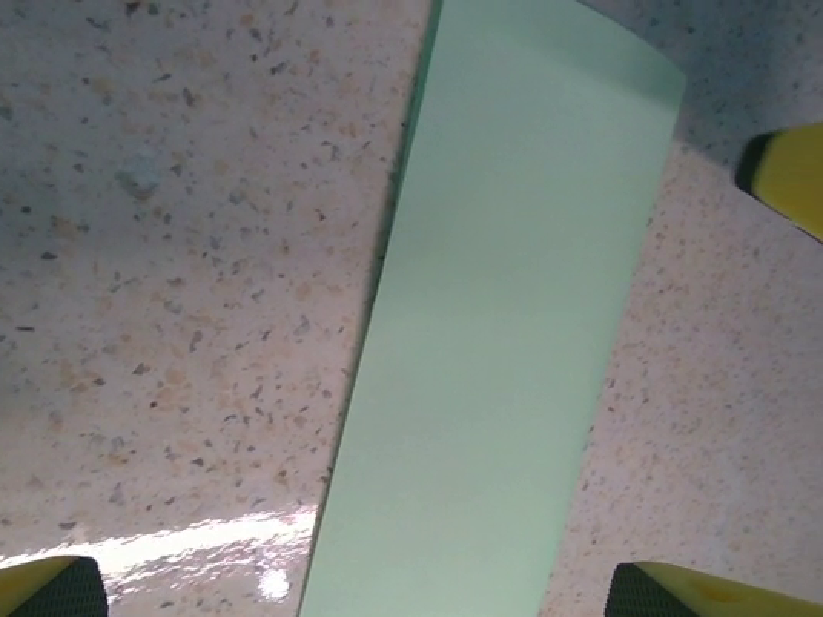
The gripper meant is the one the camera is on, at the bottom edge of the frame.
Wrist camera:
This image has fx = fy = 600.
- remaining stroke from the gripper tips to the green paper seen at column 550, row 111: 0.127 meters.
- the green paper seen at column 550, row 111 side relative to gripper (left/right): Right.
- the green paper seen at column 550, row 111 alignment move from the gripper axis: 0.057 meters to the right, then 0.060 meters up.
